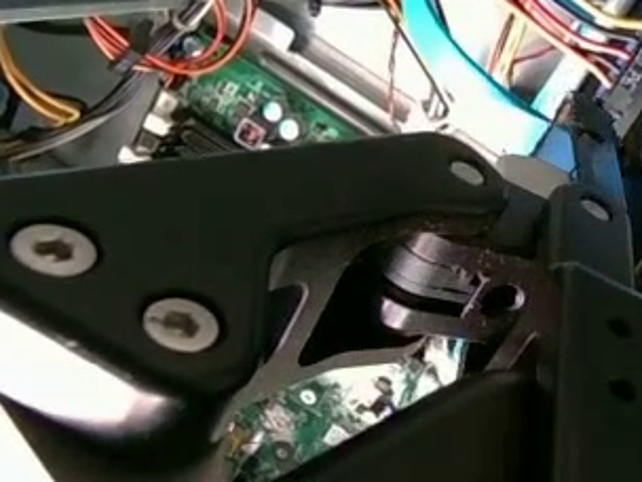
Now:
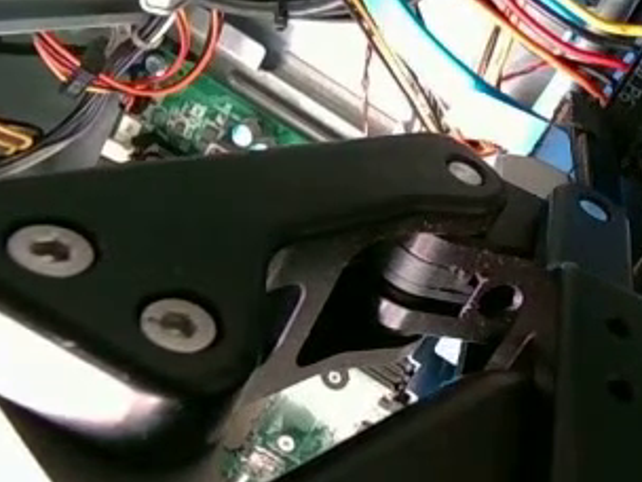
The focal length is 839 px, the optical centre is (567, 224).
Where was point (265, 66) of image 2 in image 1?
[293, 48]
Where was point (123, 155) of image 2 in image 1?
[163, 128]
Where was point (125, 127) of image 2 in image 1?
[163, 103]
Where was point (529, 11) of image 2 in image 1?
[541, 2]
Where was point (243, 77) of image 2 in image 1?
[273, 57]
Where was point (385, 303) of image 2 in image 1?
on the gripper
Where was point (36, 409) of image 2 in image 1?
on the gripper
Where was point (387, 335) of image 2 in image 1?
on the gripper
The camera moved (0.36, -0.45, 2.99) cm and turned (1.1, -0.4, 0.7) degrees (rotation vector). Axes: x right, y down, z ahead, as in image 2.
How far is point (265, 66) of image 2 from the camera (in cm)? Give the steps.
Match in image 1: (293, 48)
Lens distortion: small
With the camera's turn undone = (293, 48) rotated by (-1.1, 0.4, -0.7) degrees = (298, 68)
Disparity in x = 298 - 265 = 33 px
Pixels from centre = 298 - 567 = -269 px
Depth = (focal length * move right - pixels from centre * move ahead) / disparity = (839 * 0.36 - (-269) * 2.99) / 33 = (302.04 - (-804.31)) / 33 = 1106.35 / 33 = 33.5 cm
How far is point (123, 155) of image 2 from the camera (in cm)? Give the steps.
Match in image 1: (163, 128)
Lens distortion: small
With the camera's turn undone = (163, 128) rotated by (-1.1, 0.4, -0.7) degrees = (170, 149)
Disparity in x = 170 - 123 = 47 px
Pixels from centre = 170 - 567 = -397 px
Depth = (focal length * move right - pixels from centre * move ahead) / disparity = (839 * 0.36 - (-397) * 2.99) / 47 = (302.04 - (-1187.03)) / 47 = 1489.07 / 47 = 31.7 cm
